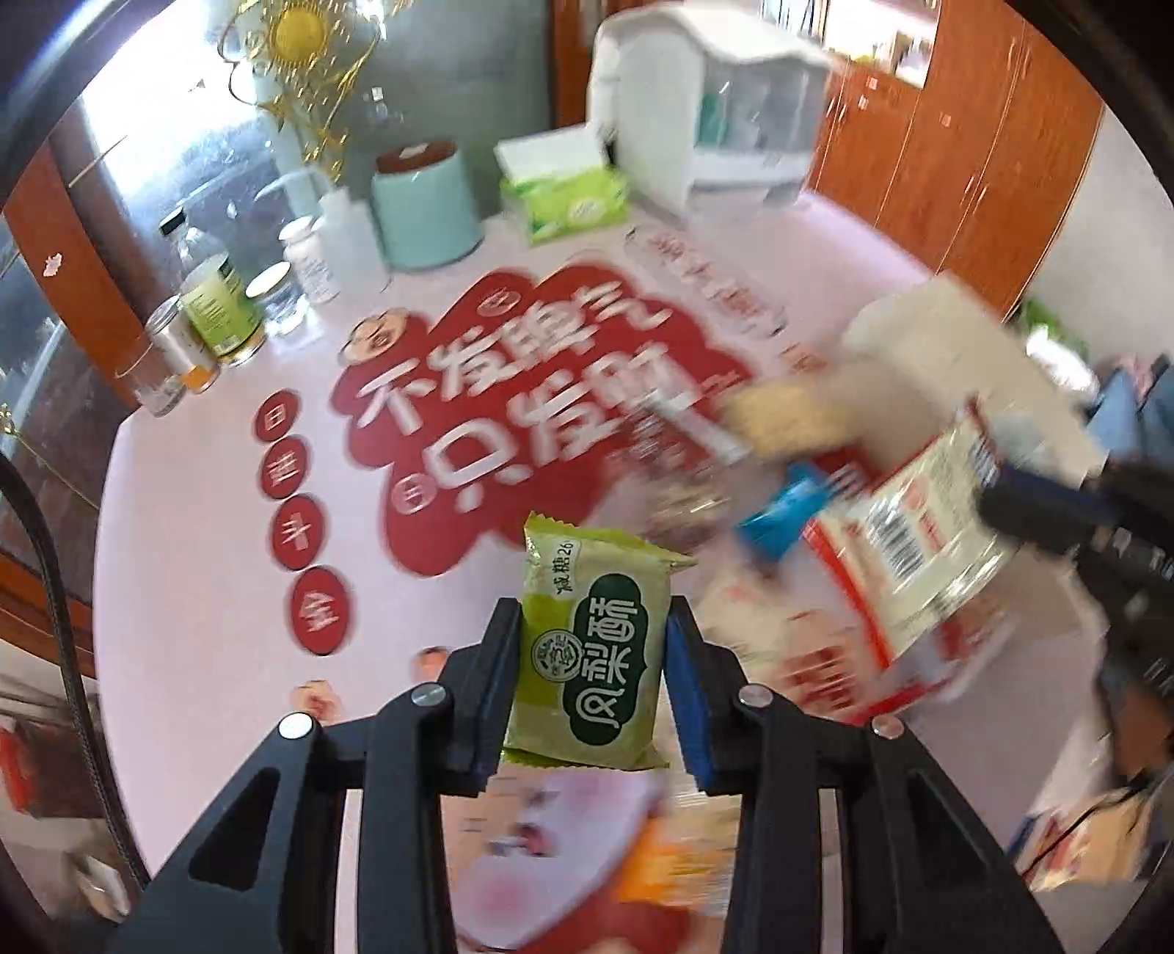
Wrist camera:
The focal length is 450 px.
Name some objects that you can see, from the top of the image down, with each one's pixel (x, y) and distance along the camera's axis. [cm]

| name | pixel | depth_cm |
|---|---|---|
| green tissue pack | [555, 184] | 41.2 |
| teal canister | [427, 216] | 38.0 |
| small glass jar | [276, 292] | 36.7 |
| blue snack wrapper | [770, 533] | 26.7 |

